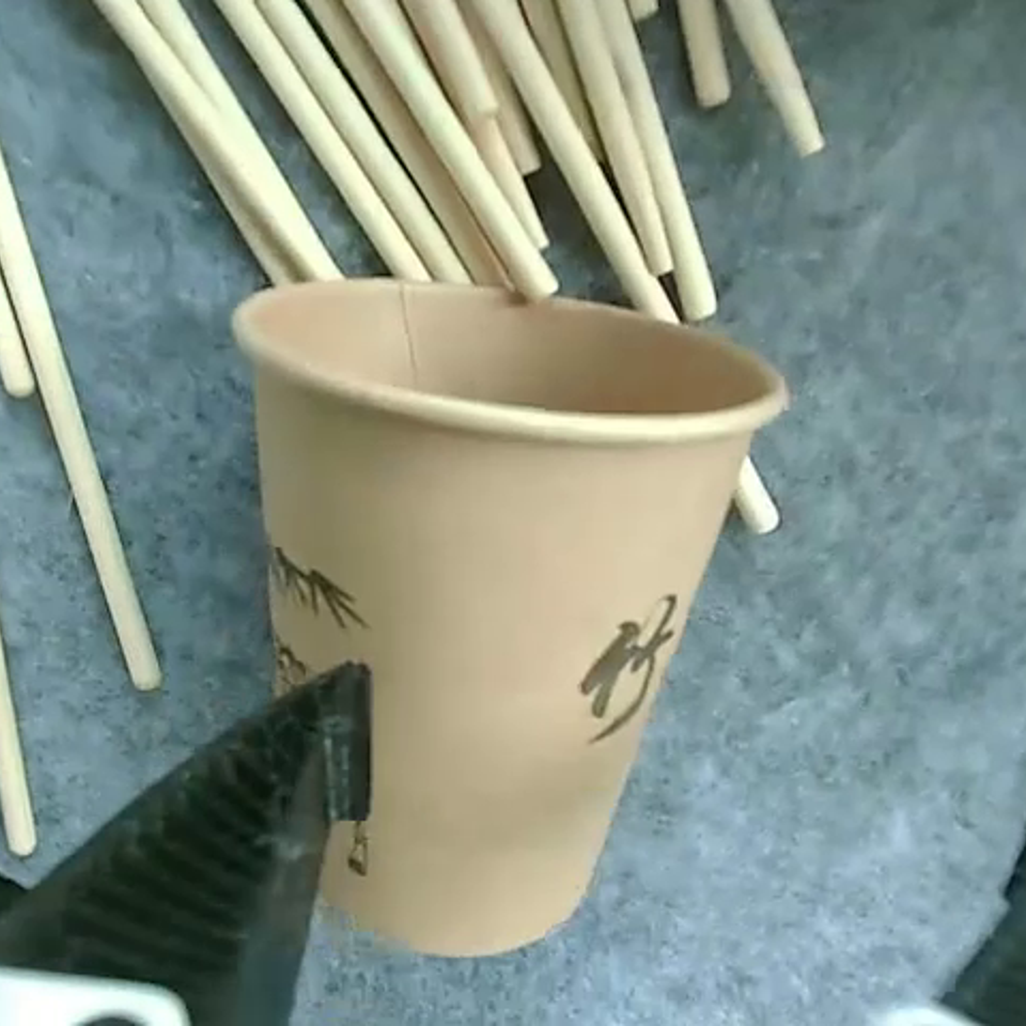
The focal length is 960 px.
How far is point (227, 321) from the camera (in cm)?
17.8
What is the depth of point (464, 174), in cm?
16.2
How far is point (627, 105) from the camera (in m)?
0.160
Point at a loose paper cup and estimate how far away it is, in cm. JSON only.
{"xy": [494, 644], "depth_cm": 12.2}
